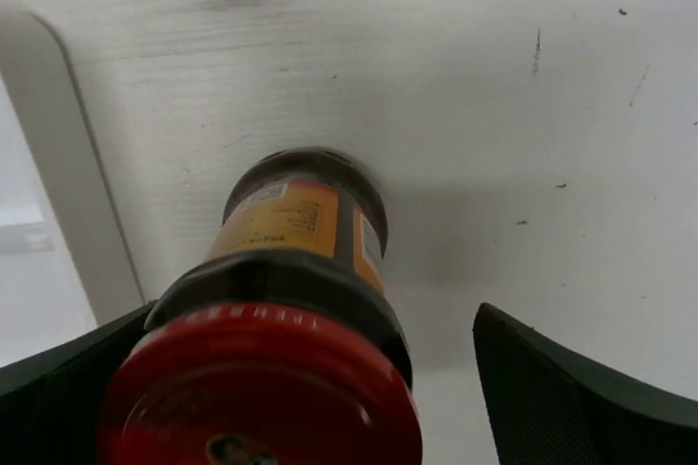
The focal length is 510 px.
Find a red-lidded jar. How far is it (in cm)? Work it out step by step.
Position in the image: (259, 429)
Edges: (112, 378), (402, 337)
Size in pixels = sqrt((402 - 112)^2 + (378 - 337)^2) = 293 px
Real size ≈ 5.9 cm
Distance = focal length * real size / size in pixels = 510 * 5.9 / 293 = 10.3 cm
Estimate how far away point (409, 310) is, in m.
0.240
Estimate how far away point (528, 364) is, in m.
0.107
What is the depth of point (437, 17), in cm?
18.5
